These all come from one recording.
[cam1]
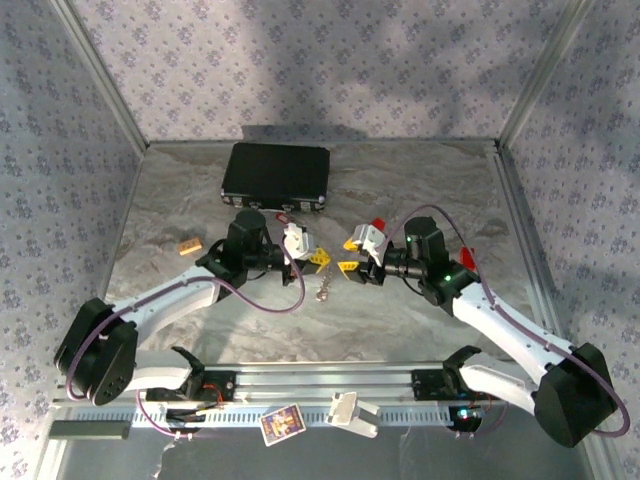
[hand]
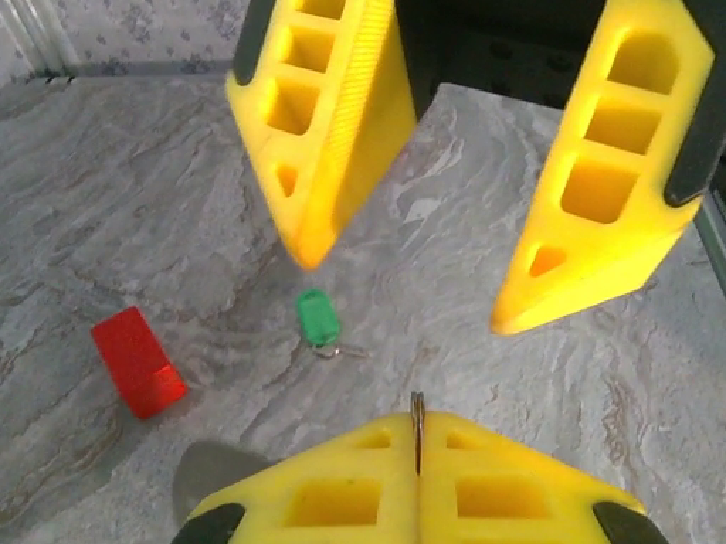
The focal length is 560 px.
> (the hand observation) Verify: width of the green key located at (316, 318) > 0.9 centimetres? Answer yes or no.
Yes
